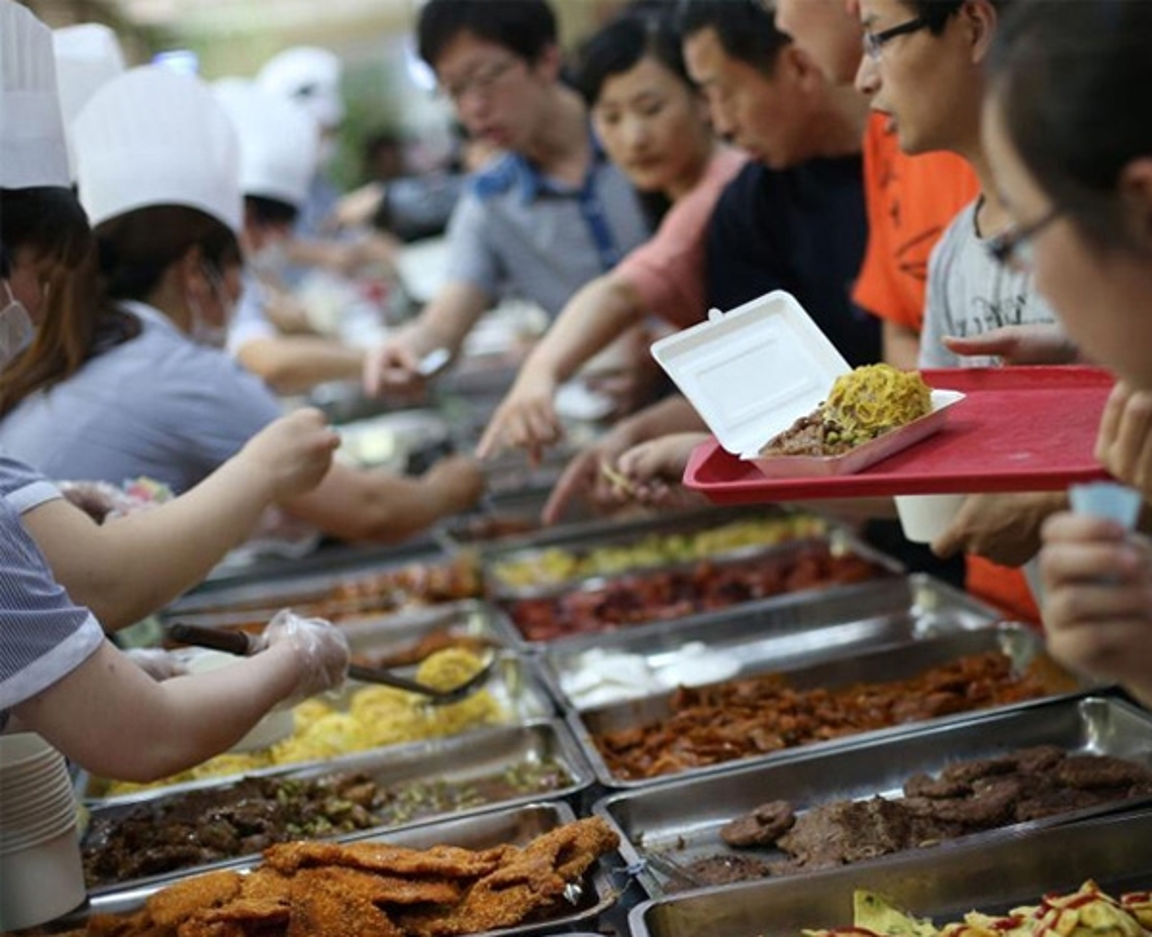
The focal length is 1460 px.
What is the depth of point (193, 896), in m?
1.815
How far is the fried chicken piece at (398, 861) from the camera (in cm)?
187.4
